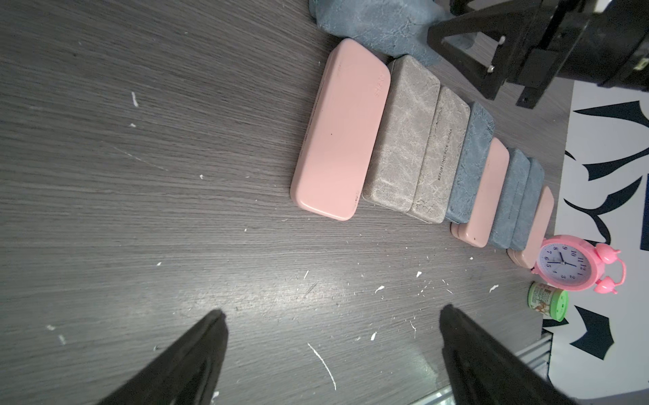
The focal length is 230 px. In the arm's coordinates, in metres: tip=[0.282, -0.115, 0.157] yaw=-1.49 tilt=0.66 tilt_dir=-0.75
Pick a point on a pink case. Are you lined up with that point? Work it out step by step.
Pink case: pixel (355, 85)
Where the gripper would land, going straight down: (256, 245)
Gap right in the image ≈ 0.087 m
Gap up in the image ≈ 0.144 m
Image right, in the arm's axes = (cos(yaw), sin(yaw)) = (cos(-1.49), sin(-1.49)) = (0.081, -0.997)
Image up, in the arm's axes = (-sin(yaw), cos(yaw)) = (0.997, 0.081)
Move = gap right × image right + gap up × image up = 0.087 × (0.081, -0.997) + 0.144 × (0.997, 0.081) = (0.151, -0.075) m
New position = tip + move = (0.282, -0.115) + (0.151, -0.075) = (0.433, -0.190) m
Distance to move = √(0.151² + (-0.075)²) = 0.169 m
Lined up (within 0.02 m)? 0.169 ≥ 0.02, so no
